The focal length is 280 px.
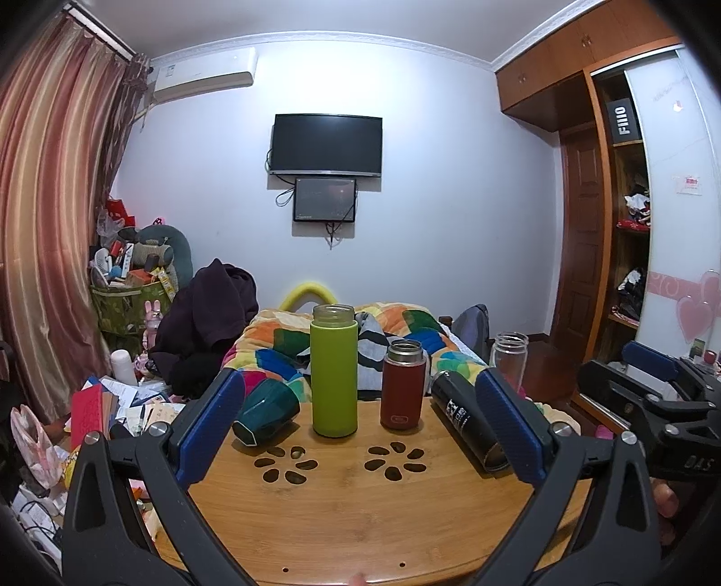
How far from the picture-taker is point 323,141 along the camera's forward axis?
164.3cm

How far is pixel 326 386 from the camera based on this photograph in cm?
34.2

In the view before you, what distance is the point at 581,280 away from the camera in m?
1.831

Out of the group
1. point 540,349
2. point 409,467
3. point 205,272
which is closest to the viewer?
point 409,467

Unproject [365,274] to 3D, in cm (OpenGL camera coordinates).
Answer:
(3.3, 11.6, -192.5)

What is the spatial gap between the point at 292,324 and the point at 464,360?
1.999 ft

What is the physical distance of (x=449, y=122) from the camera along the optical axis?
5.806 ft

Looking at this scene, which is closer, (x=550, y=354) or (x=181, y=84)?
(x=181, y=84)

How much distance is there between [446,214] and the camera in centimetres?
191.5

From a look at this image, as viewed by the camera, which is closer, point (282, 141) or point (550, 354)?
point (282, 141)

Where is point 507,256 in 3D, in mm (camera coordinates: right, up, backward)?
(1208, 283, -2056)

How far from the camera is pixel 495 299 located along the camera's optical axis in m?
2.115

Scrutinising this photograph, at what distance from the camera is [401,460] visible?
302 mm

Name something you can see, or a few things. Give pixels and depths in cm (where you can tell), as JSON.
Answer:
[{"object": "pale wall", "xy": [450, 180], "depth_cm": 186.5}, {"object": "wooden wardrobe", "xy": [599, 203]}, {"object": "dark television", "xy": [327, 144], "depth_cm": 165.0}, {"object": "worktop", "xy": [360, 509], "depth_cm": 21.9}]

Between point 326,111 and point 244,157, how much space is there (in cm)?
65.6

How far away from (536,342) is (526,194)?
1.400 metres

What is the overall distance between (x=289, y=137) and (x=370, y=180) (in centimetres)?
63.1

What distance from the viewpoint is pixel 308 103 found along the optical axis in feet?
5.283
